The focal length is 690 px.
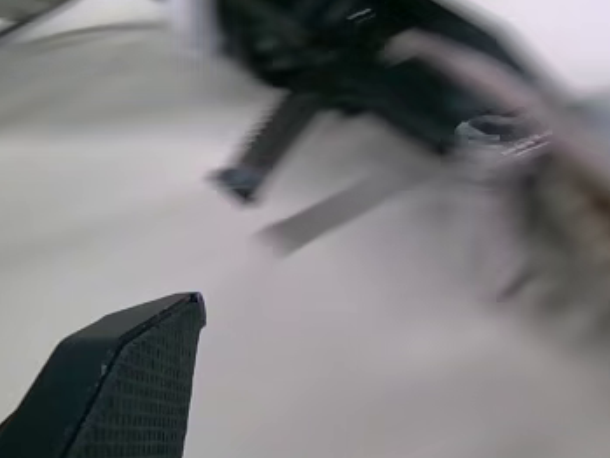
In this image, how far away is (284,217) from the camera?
22.2 cm

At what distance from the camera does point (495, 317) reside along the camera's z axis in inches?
7.42

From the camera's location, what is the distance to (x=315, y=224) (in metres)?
0.218

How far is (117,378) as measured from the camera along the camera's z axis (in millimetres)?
73

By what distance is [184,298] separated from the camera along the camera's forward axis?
0.100m
